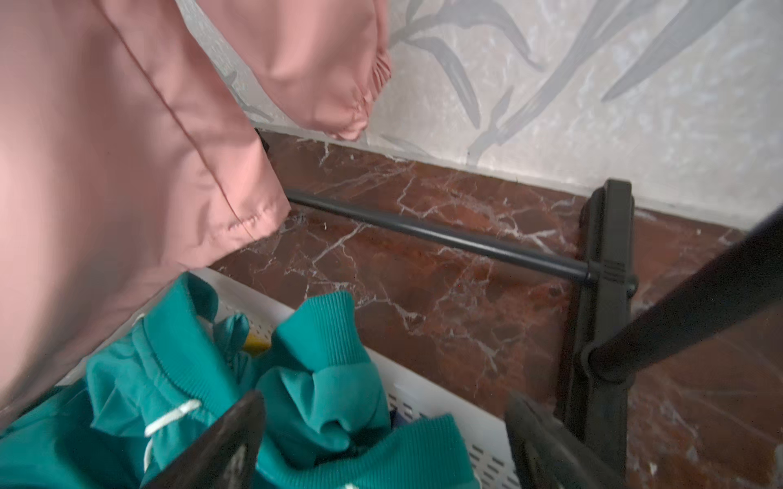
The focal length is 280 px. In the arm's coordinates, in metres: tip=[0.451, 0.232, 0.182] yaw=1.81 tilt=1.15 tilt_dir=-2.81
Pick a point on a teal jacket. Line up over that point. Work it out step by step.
Teal jacket: at (296, 381)
Where the gripper would land: (405, 425)
Gap right in the picture: about -0.057 m
Gap up in the picture: about 0.020 m
Picture right, in the arm's axes = (cos(yaw), sin(yaw)) = (cos(1.81), sin(1.81)) = (-0.237, 0.972)
Picture up, in the arm's axes = (-sin(yaw), cos(yaw)) = (-0.972, -0.237)
Move = gap right * picture right + gap up * picture up = -0.057 * (-0.237, 0.972) + 0.020 * (-0.972, -0.237) = (-0.006, -0.060) m
New position = tip + move = (0.451, 0.232) + (-0.006, -0.060) = (0.445, 0.172) m
Length of the move = sqrt((-0.006)^2 + (-0.060)^2) = 0.060 m
Lined up before moving (within 0.02 m)? 0.060 >= 0.02, so no
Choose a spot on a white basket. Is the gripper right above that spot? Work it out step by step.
White basket: at (444, 406)
Where the gripper would land: (405, 425)
Gap right in the picture: about 0.020 m
Gap up in the picture: about 0.010 m
Picture right, in the arm's axes = (cos(yaw), sin(yaw)) = (cos(1.81), sin(1.81)) = (-0.237, 0.972)
Picture up, in the arm's axes = (-sin(yaw), cos(yaw)) = (-0.972, -0.237)
Move = gap right * picture right + gap up * picture up = 0.020 * (-0.237, 0.972) + 0.010 * (-0.972, -0.237) = (-0.014, 0.017) m
New position = tip + move = (0.451, 0.232) + (-0.014, 0.017) = (0.437, 0.249) m
Length of the move = sqrt((-0.014)^2 + 0.017^2) = 0.022 m
Lined up (within 0.02 m)? 0.022 >= 0.02, so no
